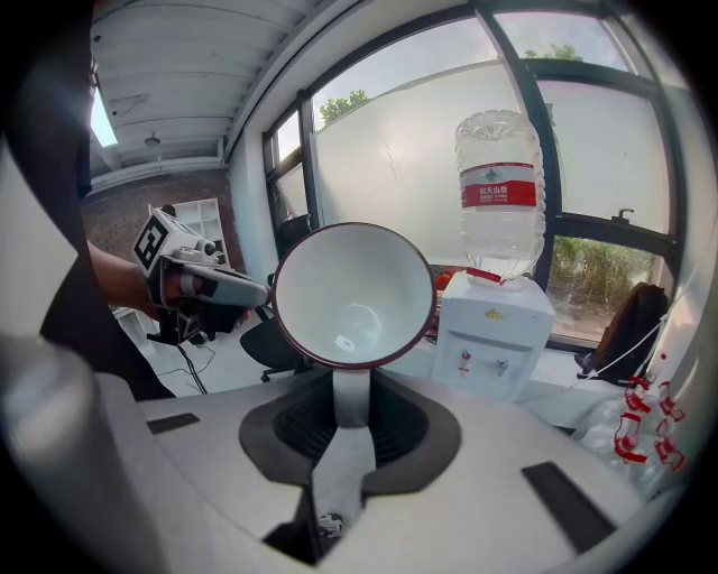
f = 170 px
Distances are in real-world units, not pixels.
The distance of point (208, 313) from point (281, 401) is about 7.9 inches.
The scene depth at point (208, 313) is 7.0 inches.
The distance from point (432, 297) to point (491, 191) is 16.3 inches.
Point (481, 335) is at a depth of 15.5 inches.
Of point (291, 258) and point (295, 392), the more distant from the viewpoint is point (291, 258).
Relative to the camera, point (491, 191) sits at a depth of 12.2 inches.
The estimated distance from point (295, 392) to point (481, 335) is 19.4 inches.
